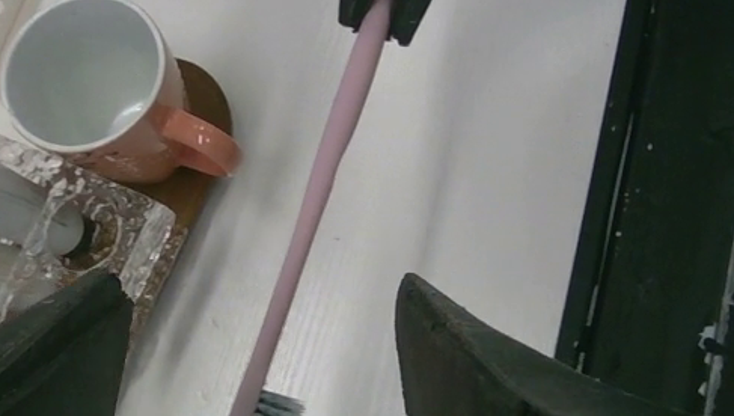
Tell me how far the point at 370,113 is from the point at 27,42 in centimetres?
20.7

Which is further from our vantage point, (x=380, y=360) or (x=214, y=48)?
(x=214, y=48)

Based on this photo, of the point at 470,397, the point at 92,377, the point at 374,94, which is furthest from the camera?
the point at 374,94

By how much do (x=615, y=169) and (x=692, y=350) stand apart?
110 mm

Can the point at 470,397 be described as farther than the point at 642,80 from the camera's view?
No

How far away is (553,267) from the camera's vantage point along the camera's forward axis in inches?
15.68

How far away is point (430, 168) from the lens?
413mm

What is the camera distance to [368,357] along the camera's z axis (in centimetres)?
38.5

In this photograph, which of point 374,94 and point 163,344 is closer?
point 163,344

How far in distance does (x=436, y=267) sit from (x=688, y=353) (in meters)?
0.143

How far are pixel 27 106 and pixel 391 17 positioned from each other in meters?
0.192

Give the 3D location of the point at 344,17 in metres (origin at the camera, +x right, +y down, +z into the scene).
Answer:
(-0.008, -0.062, 0.212)

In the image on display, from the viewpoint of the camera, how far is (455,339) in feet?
0.334

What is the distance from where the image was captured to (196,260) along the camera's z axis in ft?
1.308

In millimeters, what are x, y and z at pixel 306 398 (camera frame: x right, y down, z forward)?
(-36, 111, 379)

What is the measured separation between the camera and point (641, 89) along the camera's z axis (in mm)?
424

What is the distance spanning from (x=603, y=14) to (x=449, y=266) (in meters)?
0.192

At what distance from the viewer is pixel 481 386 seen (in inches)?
3.36

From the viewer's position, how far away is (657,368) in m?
0.382

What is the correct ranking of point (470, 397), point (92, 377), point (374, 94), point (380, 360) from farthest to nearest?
point (374, 94) → point (380, 360) → point (92, 377) → point (470, 397)

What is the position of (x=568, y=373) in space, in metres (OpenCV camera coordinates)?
(0.027, 0.022, 0.092)

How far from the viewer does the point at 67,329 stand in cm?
10.2

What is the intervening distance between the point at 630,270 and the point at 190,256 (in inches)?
10.24
